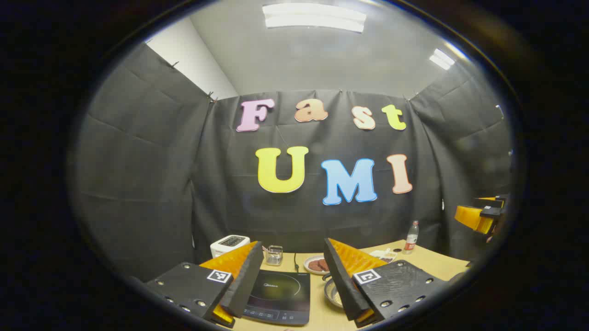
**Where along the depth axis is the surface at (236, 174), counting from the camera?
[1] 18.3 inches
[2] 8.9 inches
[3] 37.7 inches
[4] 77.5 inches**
[3]

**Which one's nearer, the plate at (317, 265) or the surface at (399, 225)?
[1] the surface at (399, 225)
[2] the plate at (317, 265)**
[2]

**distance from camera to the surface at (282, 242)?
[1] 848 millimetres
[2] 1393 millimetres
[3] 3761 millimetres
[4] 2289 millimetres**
[1]

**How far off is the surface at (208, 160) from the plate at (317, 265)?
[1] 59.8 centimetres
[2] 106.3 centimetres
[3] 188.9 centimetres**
[2]

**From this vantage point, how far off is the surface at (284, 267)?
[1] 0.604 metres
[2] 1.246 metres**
[1]

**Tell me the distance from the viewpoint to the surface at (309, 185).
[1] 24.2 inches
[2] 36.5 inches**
[2]

